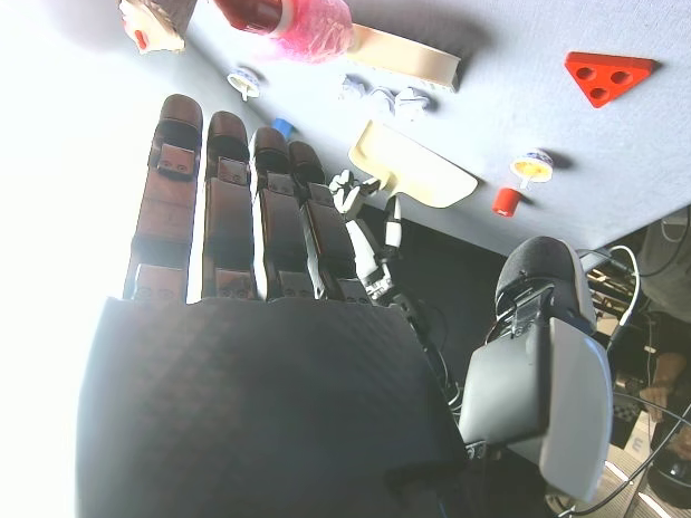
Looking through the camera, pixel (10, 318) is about 45.1 cm away.
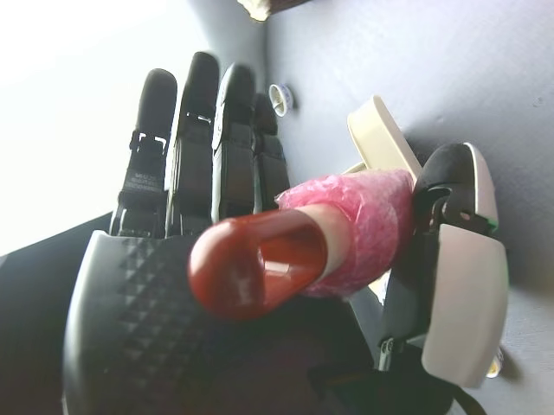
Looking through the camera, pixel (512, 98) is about 15.5 cm away.
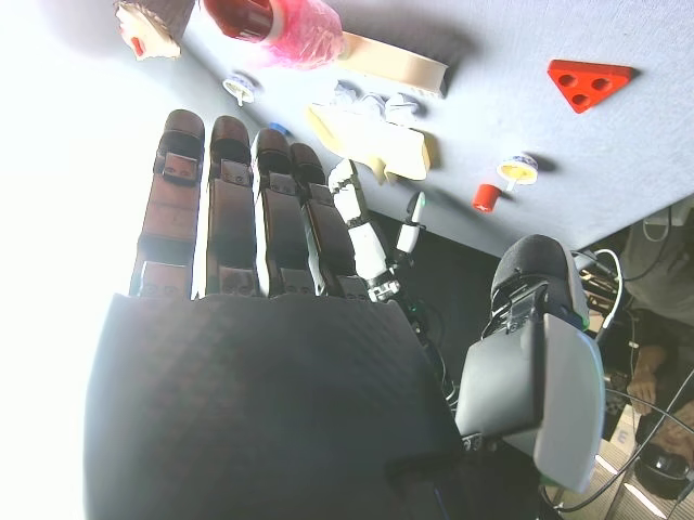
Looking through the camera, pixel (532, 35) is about 22.8 cm away.
